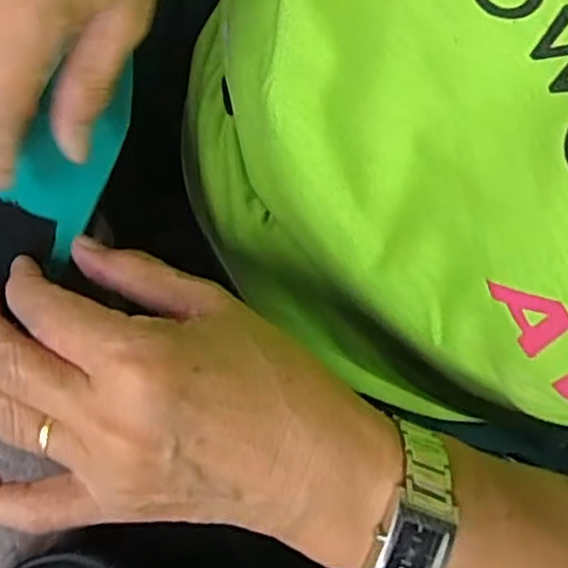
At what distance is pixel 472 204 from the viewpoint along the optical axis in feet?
0.768

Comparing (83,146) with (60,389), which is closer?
(60,389)

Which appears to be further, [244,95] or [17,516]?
[244,95]

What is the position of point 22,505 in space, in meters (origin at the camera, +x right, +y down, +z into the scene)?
(-0.090, 0.074, 0.239)

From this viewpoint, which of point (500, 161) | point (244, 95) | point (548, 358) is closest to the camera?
point (500, 161)

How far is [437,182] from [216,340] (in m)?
0.093

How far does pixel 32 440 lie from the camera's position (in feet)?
0.768

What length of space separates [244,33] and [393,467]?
187 mm

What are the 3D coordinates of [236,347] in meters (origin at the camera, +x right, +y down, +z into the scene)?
(-0.018, 0.020, 0.242)

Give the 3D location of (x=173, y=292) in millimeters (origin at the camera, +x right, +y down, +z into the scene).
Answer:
(-42, 2, 257)

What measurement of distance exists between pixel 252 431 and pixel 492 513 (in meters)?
0.088

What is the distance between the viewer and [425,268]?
0.885ft

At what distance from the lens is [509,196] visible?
0.220 meters

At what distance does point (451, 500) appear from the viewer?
0.258m

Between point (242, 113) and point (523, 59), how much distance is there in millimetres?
139

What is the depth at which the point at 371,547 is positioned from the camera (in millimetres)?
255

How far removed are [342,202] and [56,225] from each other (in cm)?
12.2

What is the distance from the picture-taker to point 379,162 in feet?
0.859

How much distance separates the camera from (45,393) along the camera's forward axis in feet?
0.743

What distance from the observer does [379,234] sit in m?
0.282

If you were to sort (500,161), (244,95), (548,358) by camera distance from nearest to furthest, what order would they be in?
(500,161), (548,358), (244,95)

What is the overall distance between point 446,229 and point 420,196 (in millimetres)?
15
